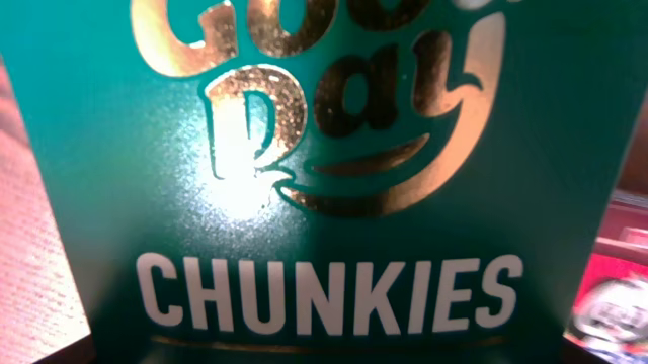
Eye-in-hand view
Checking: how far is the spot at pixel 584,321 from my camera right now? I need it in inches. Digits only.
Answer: 4.5
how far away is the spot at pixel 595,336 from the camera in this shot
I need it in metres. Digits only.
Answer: 0.116
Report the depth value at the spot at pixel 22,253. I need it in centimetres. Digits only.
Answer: 12.8
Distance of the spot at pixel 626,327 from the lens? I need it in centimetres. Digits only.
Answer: 11.6
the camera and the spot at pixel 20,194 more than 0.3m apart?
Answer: no
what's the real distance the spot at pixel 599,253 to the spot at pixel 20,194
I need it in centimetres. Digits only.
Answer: 20.5
